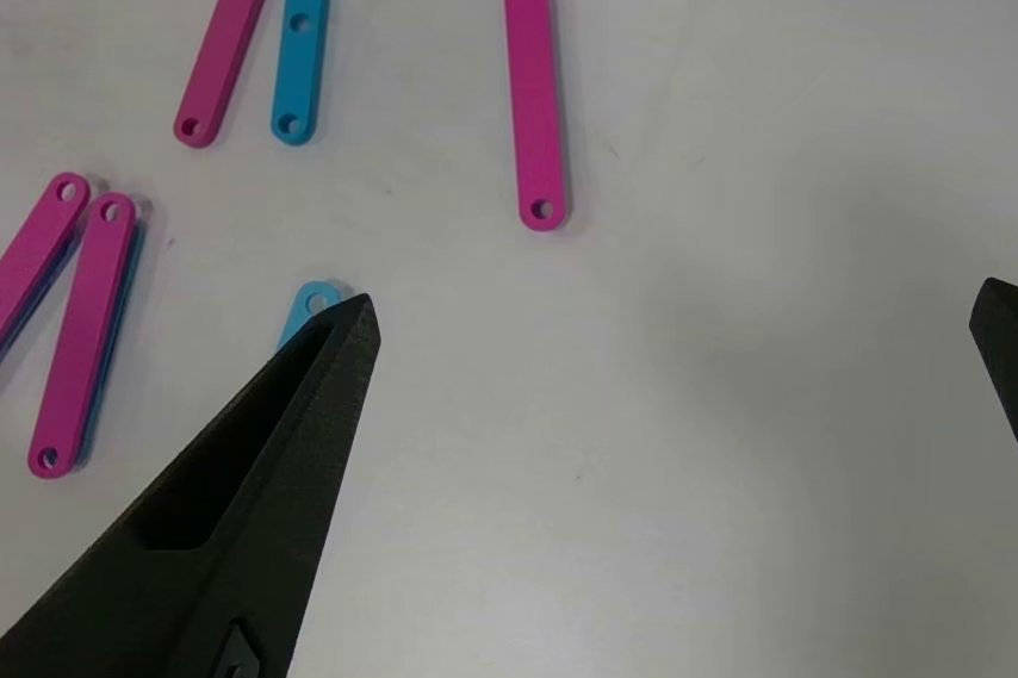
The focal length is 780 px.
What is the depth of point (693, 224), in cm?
34.3
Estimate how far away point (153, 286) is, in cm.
35.6
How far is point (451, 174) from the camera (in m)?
0.355
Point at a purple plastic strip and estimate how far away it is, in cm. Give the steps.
Pixel: (115, 216)
Edge pixels: (48, 477), (119, 194)
Size in the image = √((119 − 48)² + (477 − 194)²) = 292 px
Physical size ≈ 12.9 cm
Depth = focal length × physical size ÷ size in the image = 780 × 12.9 ÷ 292 = 34.5 cm
